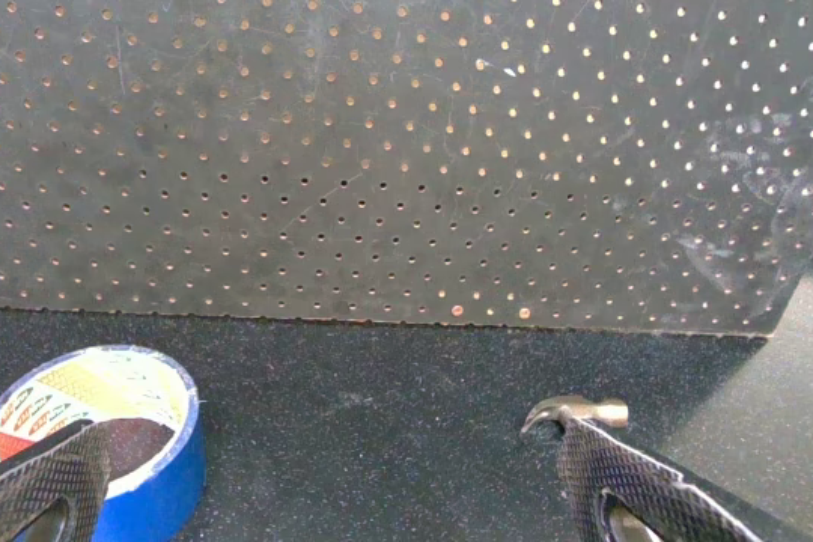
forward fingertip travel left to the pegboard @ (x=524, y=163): 9.5 in.
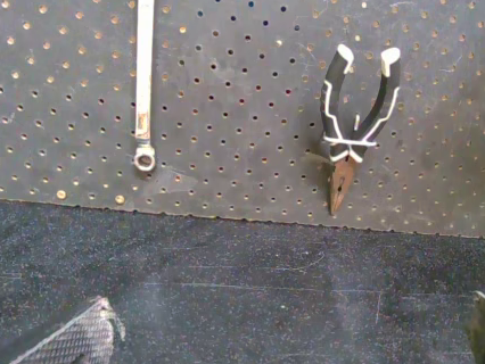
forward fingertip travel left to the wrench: 9.5 in.
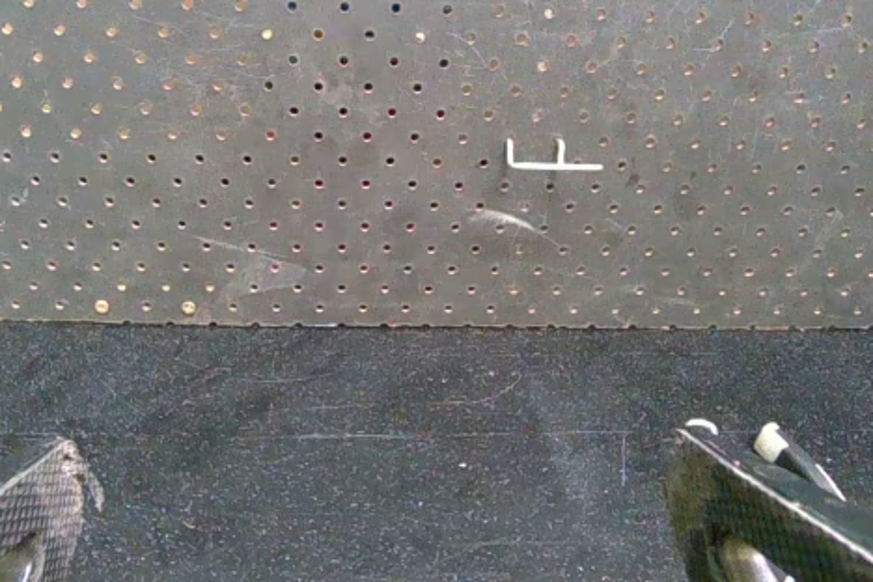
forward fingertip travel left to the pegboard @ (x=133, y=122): 9.8 in.
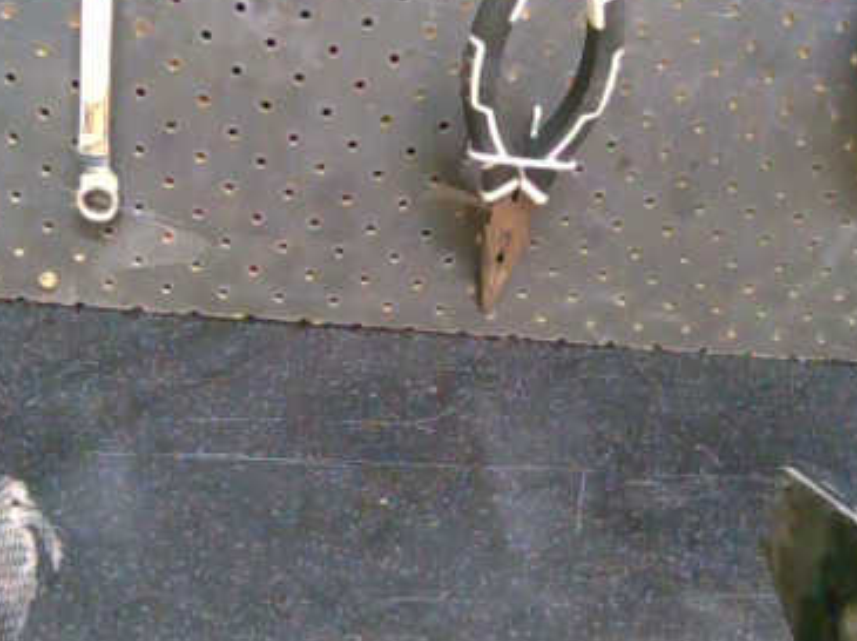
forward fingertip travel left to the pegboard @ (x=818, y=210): 10.7 in.
